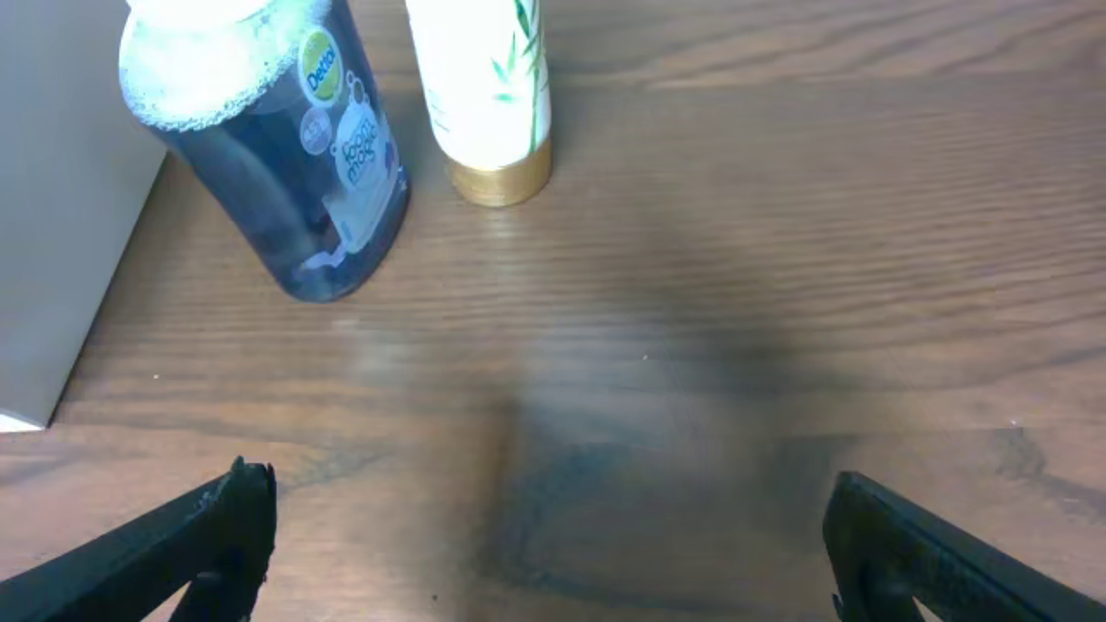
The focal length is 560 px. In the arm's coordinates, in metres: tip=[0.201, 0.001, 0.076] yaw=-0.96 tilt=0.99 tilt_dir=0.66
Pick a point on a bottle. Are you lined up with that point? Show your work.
Bottle: at (247, 85)
Going straight down, the gripper lands at: (567, 577)
Error right in the picture ≈ -0.082 m
Error up in the picture ≈ 0.110 m
Picture right, in the arm's axes = (cos(yaw), sin(yaw)) = (cos(-0.96), sin(-0.96)) = (0.574, -0.819)
Picture up, in the arm's axes = (-sin(yaw), cos(yaw)) = (0.819, 0.574)
Move = error right × picture right + error up × picture up = -0.082 × (0.574, -0.819) + 0.110 × (0.819, 0.574) = (0.043, 0.130) m
New position = tip + move = (0.201, 0.001) + (0.043, 0.130) = (0.244, 0.131) m
Distance to move = √(0.043² + 0.130²) = 0.137 m
Lined up (within 0.02 m)? 0.137 ≥ 0.02, so no
